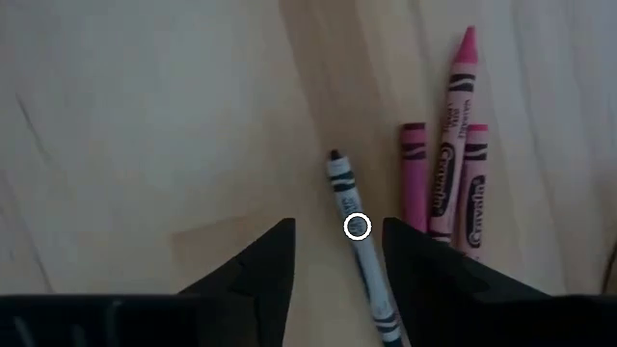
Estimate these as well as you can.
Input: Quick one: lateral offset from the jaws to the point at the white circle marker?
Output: 0.7 cm to the right, approximately.
